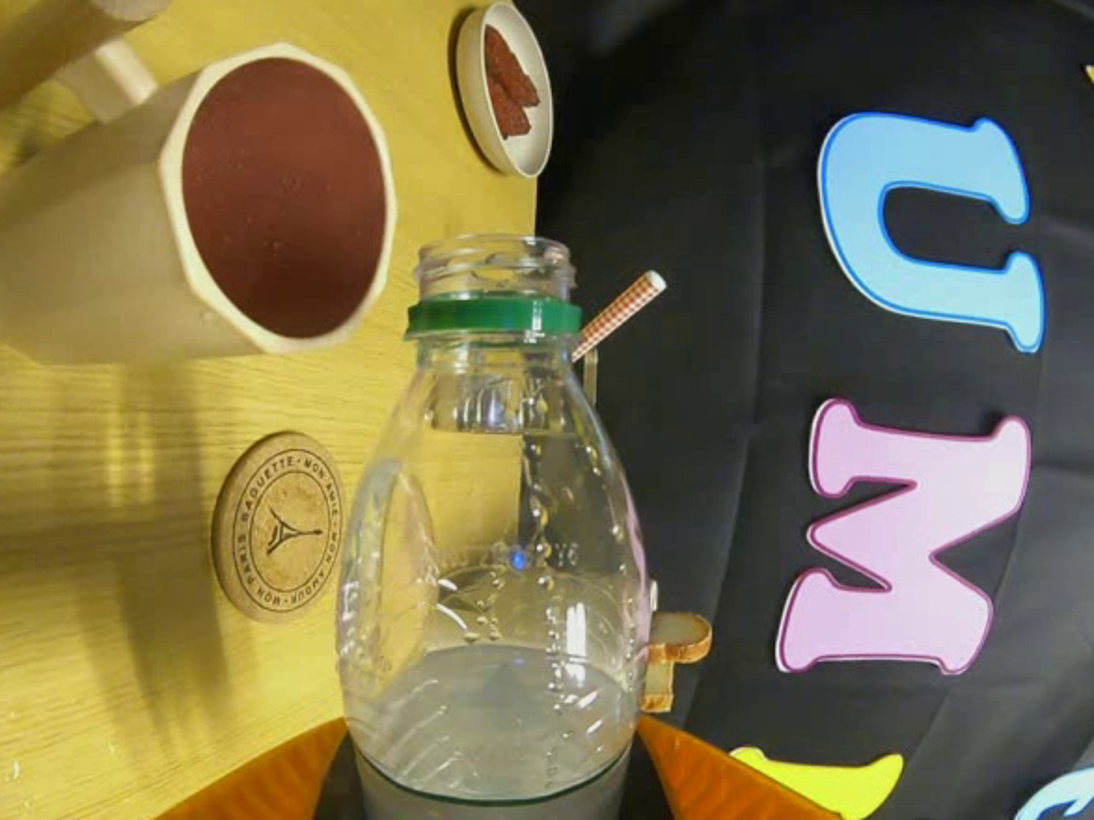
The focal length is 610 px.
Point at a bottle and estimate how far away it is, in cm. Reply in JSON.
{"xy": [492, 597], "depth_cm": 9.6}
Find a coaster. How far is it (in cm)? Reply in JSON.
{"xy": [278, 526], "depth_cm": 25.6}
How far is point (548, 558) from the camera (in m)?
0.10
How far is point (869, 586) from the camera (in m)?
0.61
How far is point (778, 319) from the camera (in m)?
0.61
